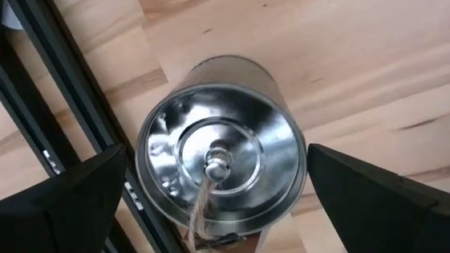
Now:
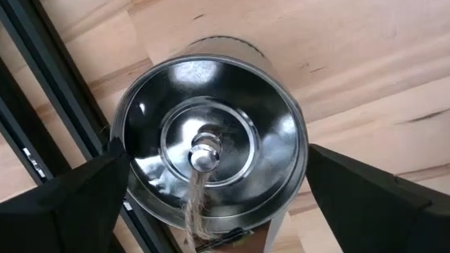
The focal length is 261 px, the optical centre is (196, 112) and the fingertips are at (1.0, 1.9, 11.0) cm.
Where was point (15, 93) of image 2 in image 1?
[36, 99]
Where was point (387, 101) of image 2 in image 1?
[383, 109]
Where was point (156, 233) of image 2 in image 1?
[164, 230]
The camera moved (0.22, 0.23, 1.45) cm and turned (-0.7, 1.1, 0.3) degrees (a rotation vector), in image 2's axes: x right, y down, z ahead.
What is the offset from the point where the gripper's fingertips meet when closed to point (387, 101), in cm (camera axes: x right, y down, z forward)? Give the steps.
Match in image 1: (383, 109)
Lens distortion: small, but the parallax is too slight for a reliable depth
Estimated depth ≈ 16.7 cm
Right of the camera ≈ 12.4 cm
Down from the camera ≈ -0.7 cm
Offset = (right, down, depth) - fingertips = (12.4, -0.7, 16.7) - (1.0, 1.9, 11.0) = (11.4, -2.6, 5.7) cm
Between the fingers? no
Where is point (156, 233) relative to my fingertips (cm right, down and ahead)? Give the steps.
Match in image 1: (164, 230)
Lens distortion: small
With the camera's turn undone = (164, 230) rotated by (0.7, -1.1, -0.3) degrees = (160, 227)
Shift in y = 227 - 233 = -6 px, too small to triangulate
Estimated depth ≈ 21.2 cm
Right of the camera = (x - centre x) * depth / focal length = (156 - 196) * 21.2 / 261 = -3.2 cm
Down from the camera = (y - centre y) * depth / focal length = (233 - 112) * 21.2 / 261 = 9.8 cm
Offset = (right, down, depth) - fingertips = (-3.2, 9.8, 21.2) - (1.0, 1.9, 11.0) = (-4.2, 7.9, 10.2) cm
Between the fingers? no
